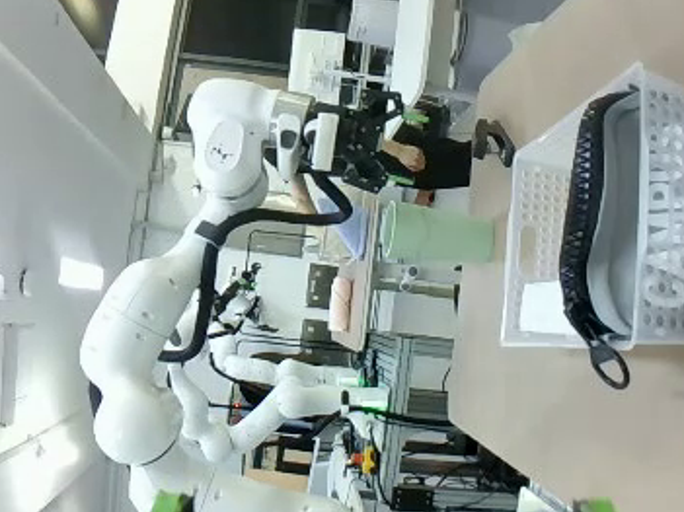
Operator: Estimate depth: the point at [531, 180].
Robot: 0.997m
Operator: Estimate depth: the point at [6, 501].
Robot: 4.060m
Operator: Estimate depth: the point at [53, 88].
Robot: 5.084m
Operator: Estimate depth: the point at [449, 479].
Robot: 2.622m
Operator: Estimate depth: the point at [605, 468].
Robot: 0.808m
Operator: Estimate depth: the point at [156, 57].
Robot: 5.693m
